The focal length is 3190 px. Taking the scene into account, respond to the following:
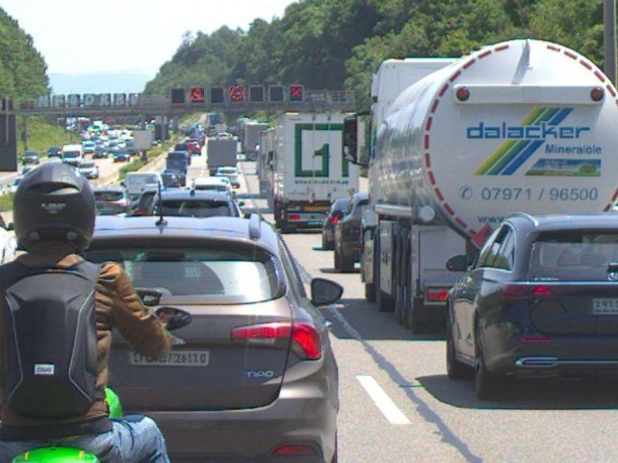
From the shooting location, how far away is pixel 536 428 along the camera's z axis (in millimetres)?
21935

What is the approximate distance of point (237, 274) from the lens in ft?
49.2

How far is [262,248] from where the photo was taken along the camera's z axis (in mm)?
15223

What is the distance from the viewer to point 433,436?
68.9 feet

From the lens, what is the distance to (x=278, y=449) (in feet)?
48.7

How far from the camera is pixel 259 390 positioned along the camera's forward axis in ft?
48.8

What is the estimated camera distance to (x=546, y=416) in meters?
23.2

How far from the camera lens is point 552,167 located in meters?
35.6
